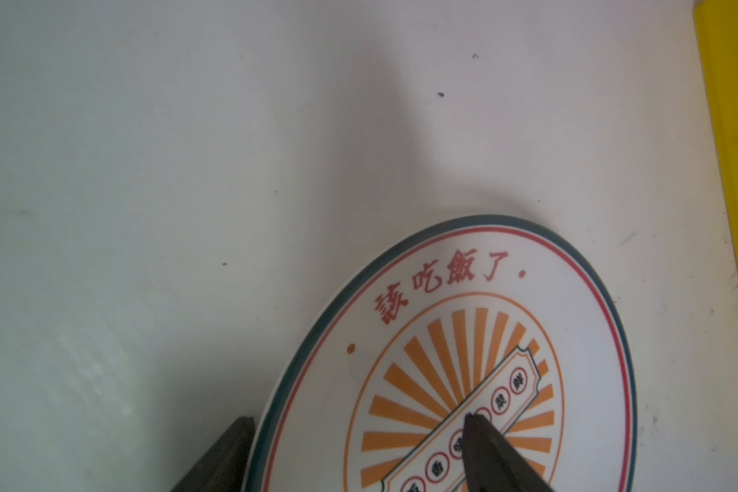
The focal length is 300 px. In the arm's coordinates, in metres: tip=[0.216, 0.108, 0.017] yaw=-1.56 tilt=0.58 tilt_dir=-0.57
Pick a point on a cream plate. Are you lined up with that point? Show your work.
Cream plate: pixel (475, 323)
Spot straight below the gripper: (359, 435)
Error right in the image ≈ 0.046 m
Error up in the image ≈ 0.030 m
Image right, in the arm's axes = (cos(yaw), sin(yaw)) = (cos(-1.56), sin(-1.56)) = (0.011, -1.000)
Image up, in the arm's axes = (-sin(yaw), cos(yaw)) = (1.000, 0.011)
Move = error right · image right + error up · image up = 0.046 · (0.011, -1.000) + 0.030 · (1.000, 0.011) = (0.031, -0.046) m
New position = tip + move = (0.216, 0.108) + (0.031, -0.046) = (0.247, 0.062) m
Length of the move = √(0.031² + (-0.046)²) = 0.055 m
Lined up (within 0.02 m)? 0.055 ≥ 0.02, so no
